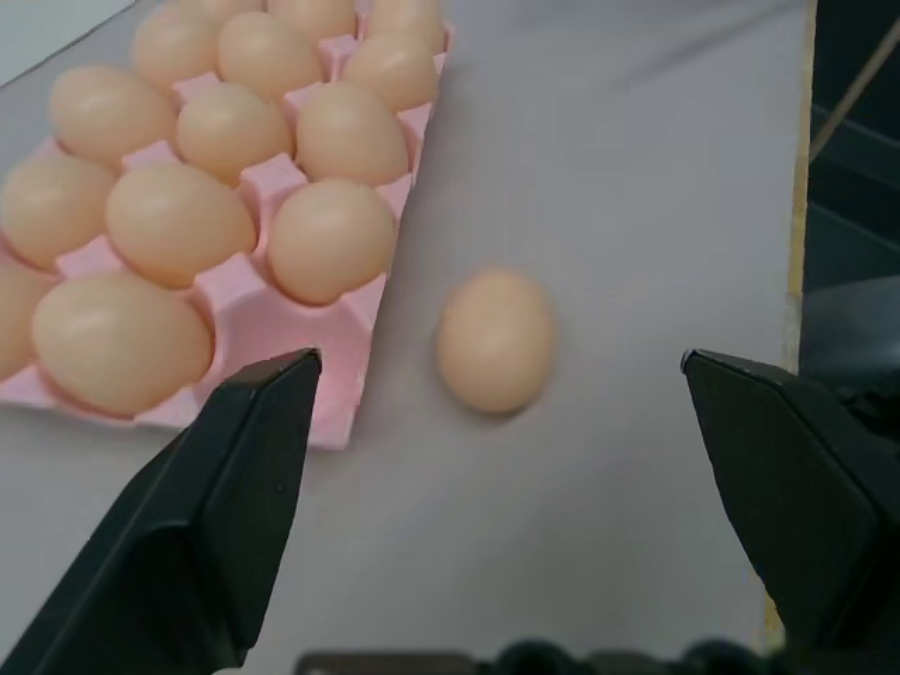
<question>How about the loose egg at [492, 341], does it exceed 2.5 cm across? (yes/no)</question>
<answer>Yes.</answer>
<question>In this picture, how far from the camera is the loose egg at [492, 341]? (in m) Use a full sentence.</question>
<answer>The loose egg at [492, 341] is at a depth of 0.157 m.</answer>
